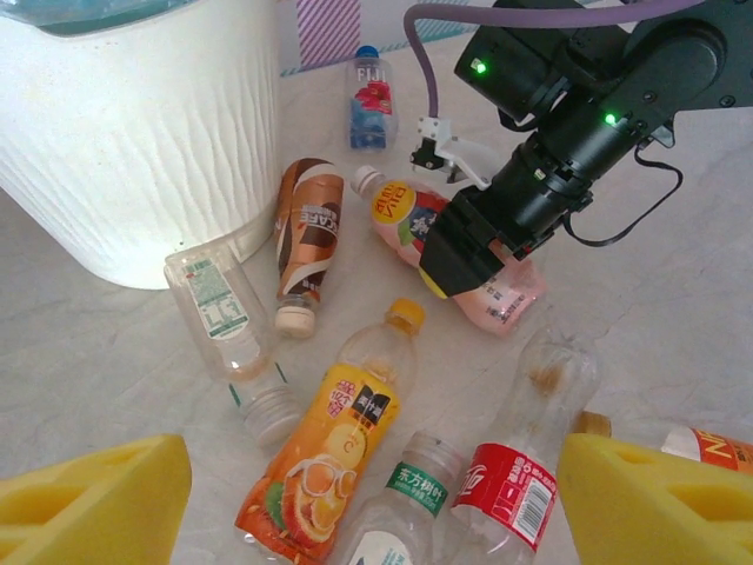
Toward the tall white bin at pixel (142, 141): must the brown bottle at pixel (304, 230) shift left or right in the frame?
Left
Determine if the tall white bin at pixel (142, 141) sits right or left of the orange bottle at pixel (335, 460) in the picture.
Left
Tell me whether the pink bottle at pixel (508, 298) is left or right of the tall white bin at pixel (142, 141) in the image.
Right
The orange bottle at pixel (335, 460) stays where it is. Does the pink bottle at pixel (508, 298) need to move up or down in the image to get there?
Down
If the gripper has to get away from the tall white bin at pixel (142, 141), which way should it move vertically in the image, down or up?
Down
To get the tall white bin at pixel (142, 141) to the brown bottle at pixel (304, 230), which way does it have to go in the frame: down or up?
Down
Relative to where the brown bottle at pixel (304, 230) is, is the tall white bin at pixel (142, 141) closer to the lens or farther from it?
Closer
